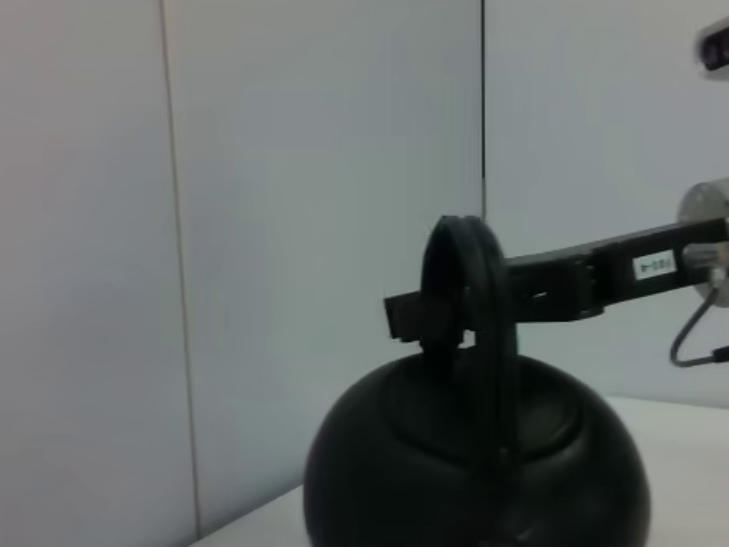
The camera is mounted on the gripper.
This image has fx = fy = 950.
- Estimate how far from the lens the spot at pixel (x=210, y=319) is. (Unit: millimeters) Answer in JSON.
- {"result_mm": 595}
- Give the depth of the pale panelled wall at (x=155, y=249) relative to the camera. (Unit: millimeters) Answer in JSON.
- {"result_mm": 553}
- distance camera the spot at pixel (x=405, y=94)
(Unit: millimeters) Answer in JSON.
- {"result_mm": 767}
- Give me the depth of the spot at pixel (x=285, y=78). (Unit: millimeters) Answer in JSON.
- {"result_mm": 641}
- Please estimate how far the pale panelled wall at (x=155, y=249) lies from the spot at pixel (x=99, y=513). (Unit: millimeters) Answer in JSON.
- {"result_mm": 154}
